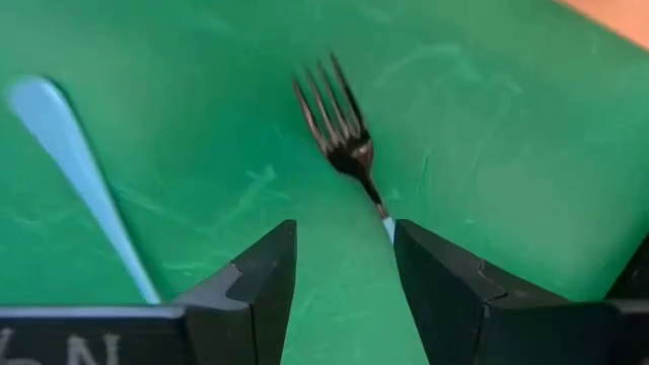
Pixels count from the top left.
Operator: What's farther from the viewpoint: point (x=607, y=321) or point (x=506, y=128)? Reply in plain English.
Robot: Point (x=506, y=128) lies farther out.
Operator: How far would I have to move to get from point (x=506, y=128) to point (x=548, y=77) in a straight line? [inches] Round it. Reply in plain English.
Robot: That's roughly 1 in.
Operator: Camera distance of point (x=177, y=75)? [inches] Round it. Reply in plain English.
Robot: Roughly 5 in.
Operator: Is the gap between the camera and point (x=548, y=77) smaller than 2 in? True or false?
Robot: False.
